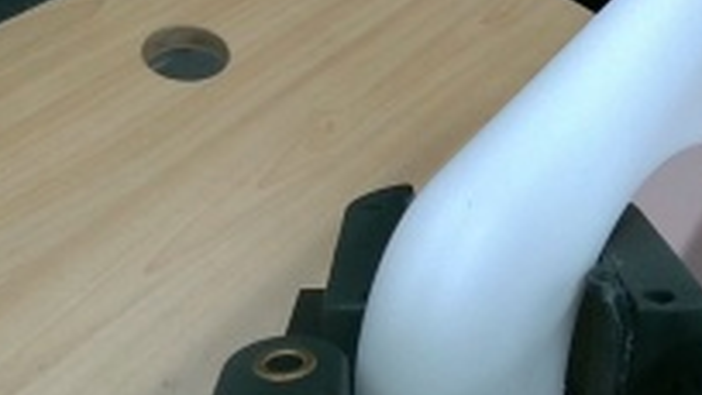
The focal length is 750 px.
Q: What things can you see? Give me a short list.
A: Wood-grain surface with a round hole, smooth white curved object, black gripper parts
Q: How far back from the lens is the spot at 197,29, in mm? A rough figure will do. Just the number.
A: 485
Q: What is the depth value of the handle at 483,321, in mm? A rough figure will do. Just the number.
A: 82
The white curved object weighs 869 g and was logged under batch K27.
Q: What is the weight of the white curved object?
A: 869 g
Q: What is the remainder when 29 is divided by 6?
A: 5
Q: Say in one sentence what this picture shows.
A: A smooth white curved object sits between black gripper jaws, with a light wood-look surface behind it.
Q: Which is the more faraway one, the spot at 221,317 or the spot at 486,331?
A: spot at 221,317
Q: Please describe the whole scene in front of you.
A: A smooth, white, curved object rises between black gripper parts and runs toward the upper right. Behind it is a light wood-grain surface with a round hole in it. A bit of pinkish colour shows at the right edge.
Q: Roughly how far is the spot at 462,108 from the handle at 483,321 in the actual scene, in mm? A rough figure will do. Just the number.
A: 400
